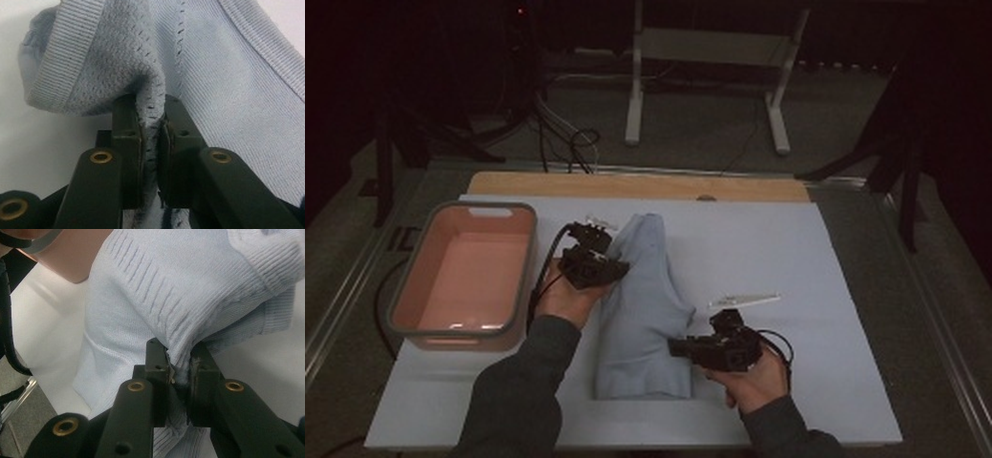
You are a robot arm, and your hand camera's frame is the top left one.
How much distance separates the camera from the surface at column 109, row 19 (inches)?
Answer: about 3.5 inches
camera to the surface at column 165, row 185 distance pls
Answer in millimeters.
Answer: about 84 millimeters
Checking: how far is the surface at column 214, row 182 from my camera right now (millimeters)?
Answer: about 65 millimeters
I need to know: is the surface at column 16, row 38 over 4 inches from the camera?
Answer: yes
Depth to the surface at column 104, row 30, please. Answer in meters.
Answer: about 0.088 meters
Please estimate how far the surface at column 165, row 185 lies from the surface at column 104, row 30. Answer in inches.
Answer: about 2.2 inches
